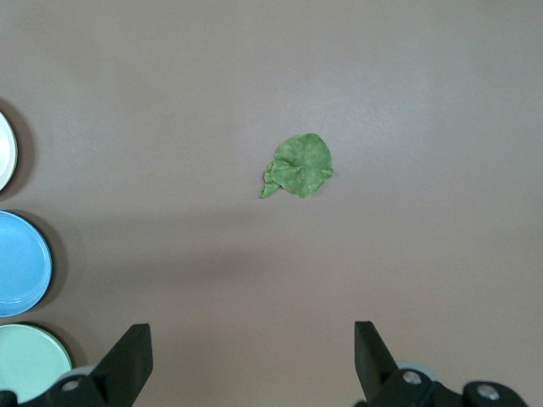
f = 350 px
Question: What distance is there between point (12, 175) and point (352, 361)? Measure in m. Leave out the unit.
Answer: 0.704

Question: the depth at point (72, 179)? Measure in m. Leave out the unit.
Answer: 0.626

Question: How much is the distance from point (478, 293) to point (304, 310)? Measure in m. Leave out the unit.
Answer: 0.322

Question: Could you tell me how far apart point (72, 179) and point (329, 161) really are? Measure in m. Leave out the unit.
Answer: 0.464

